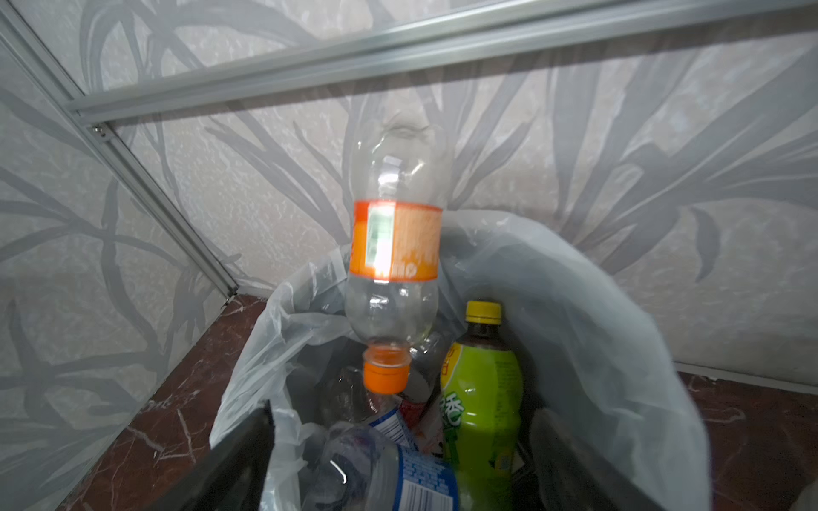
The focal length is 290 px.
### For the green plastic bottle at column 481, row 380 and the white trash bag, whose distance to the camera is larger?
green plastic bottle

